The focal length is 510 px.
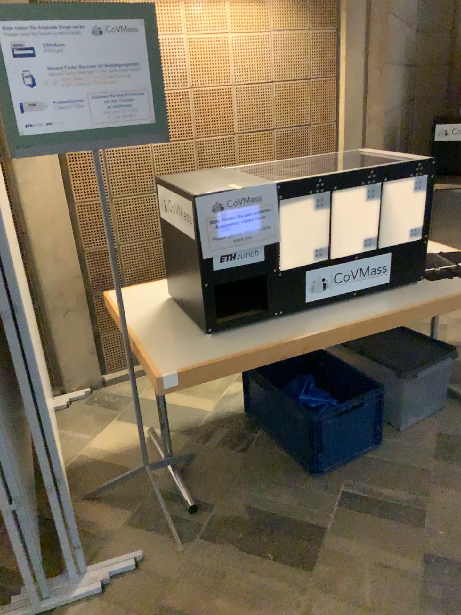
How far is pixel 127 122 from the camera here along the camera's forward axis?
1.63 metres

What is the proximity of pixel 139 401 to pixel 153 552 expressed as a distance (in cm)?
81

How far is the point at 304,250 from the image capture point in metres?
1.92

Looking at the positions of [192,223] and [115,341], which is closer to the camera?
[192,223]

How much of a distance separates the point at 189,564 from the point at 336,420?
0.84 metres

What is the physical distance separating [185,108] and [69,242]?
37.1 inches

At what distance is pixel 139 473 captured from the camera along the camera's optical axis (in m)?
2.19

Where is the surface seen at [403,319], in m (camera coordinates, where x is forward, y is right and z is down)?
(2.05, 0.70, 0.08)

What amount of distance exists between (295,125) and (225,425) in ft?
5.87

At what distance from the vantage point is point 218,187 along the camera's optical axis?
5.69ft

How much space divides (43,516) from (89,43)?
1719 millimetres

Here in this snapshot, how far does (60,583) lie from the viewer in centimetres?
174

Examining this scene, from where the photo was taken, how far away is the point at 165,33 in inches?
99.7

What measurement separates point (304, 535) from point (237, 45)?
2406mm

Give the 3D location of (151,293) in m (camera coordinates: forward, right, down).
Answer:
(2.29, -0.35, -0.03)

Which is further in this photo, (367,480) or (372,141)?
(372,141)

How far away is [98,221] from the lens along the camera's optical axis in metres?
2.70

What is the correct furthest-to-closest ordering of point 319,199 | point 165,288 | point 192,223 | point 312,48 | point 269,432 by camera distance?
point 312,48 > point 269,432 > point 165,288 > point 319,199 > point 192,223

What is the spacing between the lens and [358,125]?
325 cm

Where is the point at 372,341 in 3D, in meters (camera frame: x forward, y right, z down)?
(2.52, 0.70, 0.20)

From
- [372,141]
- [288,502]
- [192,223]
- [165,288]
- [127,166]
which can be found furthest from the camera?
[372,141]

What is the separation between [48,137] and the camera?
60.6 inches
